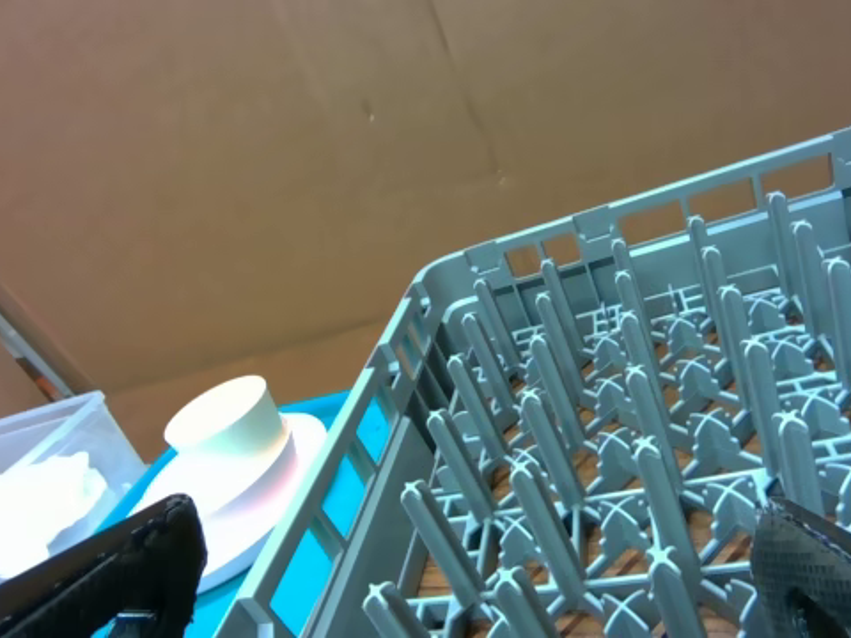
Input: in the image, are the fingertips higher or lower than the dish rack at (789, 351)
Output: lower
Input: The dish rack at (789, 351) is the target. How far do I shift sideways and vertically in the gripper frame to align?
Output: right 17.9 centimeters, down 8.4 centimeters
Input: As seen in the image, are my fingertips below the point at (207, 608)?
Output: no
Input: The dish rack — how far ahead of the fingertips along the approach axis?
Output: 22.1 centimeters
